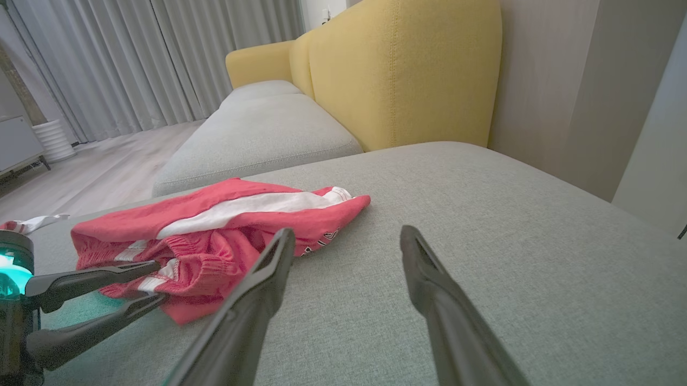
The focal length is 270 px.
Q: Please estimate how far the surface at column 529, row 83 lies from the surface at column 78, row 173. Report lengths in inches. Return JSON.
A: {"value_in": 114.1}
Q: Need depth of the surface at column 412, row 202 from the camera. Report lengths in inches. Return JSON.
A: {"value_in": 12.8}
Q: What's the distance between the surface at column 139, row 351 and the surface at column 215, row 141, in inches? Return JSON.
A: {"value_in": 26.9}
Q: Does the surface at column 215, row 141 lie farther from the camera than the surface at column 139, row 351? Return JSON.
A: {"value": true}
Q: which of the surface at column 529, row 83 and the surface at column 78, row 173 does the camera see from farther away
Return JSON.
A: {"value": "surface at column 78, row 173"}
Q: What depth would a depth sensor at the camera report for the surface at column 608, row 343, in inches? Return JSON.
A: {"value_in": 6.5}
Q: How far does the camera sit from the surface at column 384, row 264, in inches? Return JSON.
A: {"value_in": 9.5}
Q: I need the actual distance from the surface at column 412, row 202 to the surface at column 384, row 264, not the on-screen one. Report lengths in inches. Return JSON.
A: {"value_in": 4.4}
